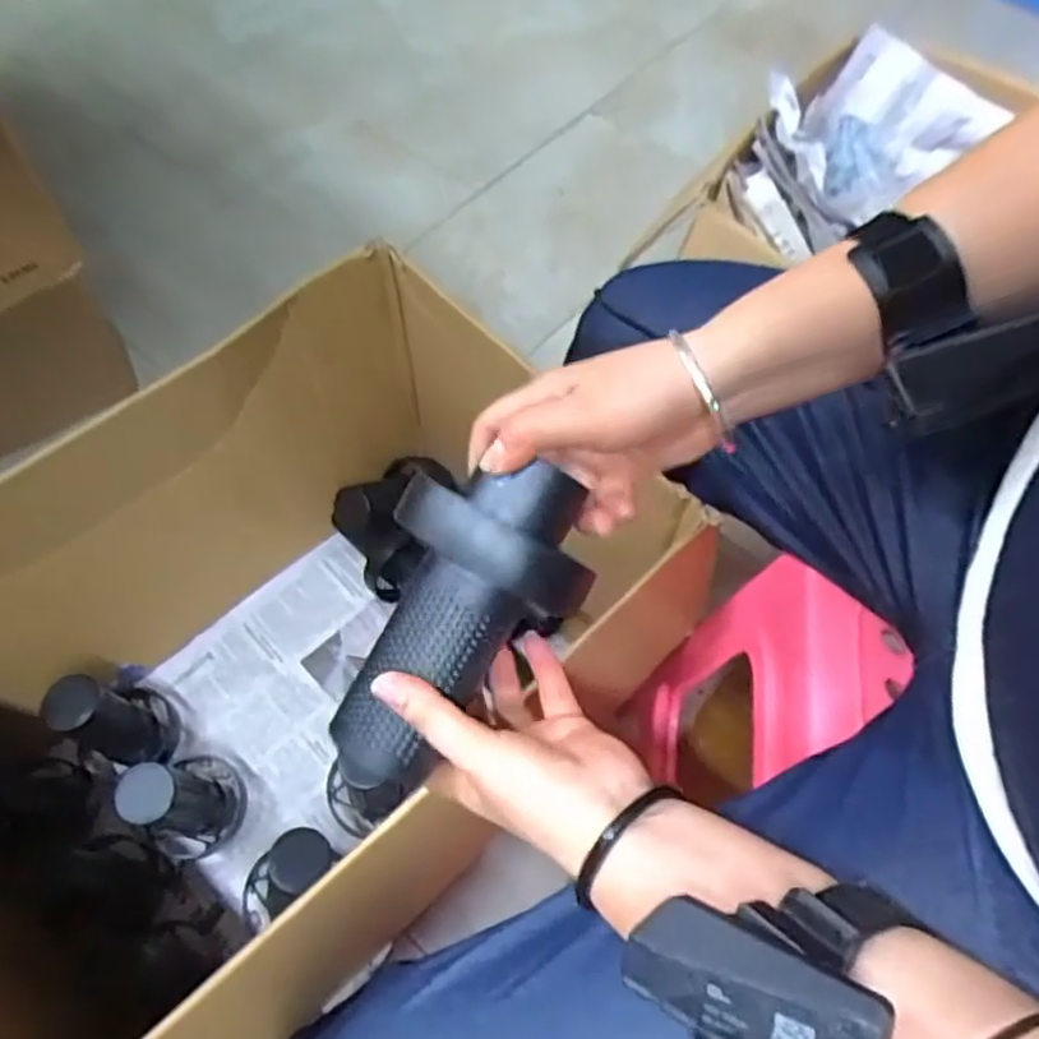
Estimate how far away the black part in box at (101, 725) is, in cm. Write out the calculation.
Endpoints: (41, 702), (178, 737)
Real size ≈ 14.5 cm
Size in the image = sqrt((178 - 41)^2 + (737 - 702)^2) = 141 px
Focal length ≈ 780 px
Depth = focal length * real size / size in the image = 780 * 14.5 / 141 = 80.2 cm
